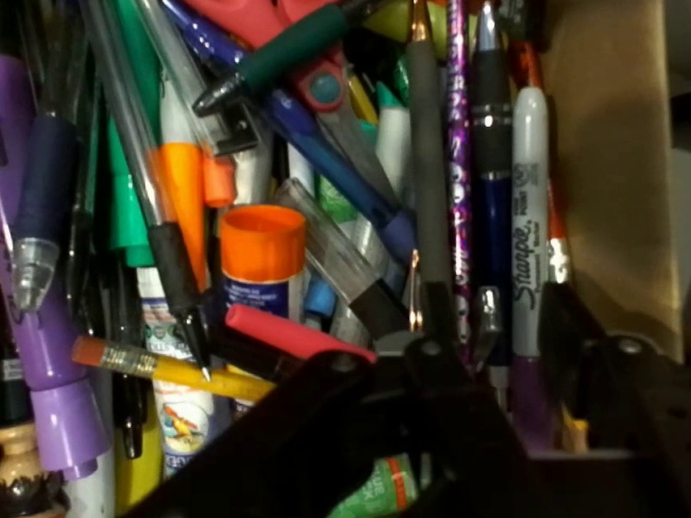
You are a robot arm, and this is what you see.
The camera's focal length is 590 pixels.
Would you say the purple patterned pencil located at x=461, y=140 lies more than 10 centimeters from where the camera is? True or false?

true

Which is closer: the spot at pixel x=432, y=292, the grey Sharpie located at x=531, y=205? Tell me briefly.

I'd say the spot at pixel x=432, y=292.

How far back from the lens is the blue pen located at x=493, y=197 in centimetres? Tell me briefly.

Roughly 18.7 centimeters from the viewpoint.

Give me the depth of the spot at pixel x=179, y=366. Give it in centimetres. Tell me briefly.

Looks like 17.3 centimeters.

Guess how far the spot at pixel x=26, y=501 is from the lens. Give it in centimetres. Tell me briefly.

Approximately 18.3 centimeters.

